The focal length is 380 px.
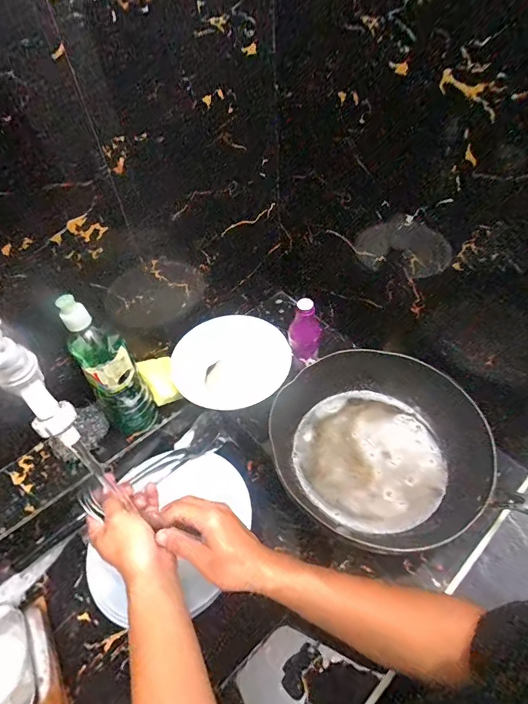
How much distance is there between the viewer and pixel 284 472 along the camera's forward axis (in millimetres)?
560

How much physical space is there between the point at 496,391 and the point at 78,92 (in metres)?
0.643

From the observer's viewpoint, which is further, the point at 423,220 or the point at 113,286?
the point at 113,286

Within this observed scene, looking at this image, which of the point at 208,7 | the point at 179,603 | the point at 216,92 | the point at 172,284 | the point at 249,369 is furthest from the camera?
the point at 249,369

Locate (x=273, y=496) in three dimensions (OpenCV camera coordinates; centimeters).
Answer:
(1.6, 24.6, 64.2)

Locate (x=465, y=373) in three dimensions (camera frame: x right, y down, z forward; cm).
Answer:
(30.1, 3.2, 56.7)

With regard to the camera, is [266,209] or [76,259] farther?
[266,209]

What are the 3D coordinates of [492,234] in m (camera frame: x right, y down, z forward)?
(0.256, -0.132, 0.425)

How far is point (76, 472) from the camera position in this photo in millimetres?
597

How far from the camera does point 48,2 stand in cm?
35.2

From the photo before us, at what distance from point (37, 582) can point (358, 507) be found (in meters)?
0.526

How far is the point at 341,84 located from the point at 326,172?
0.375 feet

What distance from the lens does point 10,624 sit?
1.698ft

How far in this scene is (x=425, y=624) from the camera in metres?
0.375

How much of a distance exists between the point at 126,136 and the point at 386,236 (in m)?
0.365

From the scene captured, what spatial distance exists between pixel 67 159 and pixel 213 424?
1.478 feet

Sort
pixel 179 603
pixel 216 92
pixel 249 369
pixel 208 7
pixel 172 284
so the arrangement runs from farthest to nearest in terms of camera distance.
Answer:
1. pixel 249 369
2. pixel 172 284
3. pixel 216 92
4. pixel 208 7
5. pixel 179 603

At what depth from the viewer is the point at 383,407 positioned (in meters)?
0.625

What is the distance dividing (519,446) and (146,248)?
630 mm

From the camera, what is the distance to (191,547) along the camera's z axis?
1.303 feet

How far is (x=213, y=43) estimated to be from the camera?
0.461 metres

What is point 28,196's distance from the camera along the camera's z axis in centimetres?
43.1

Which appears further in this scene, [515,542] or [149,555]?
[515,542]
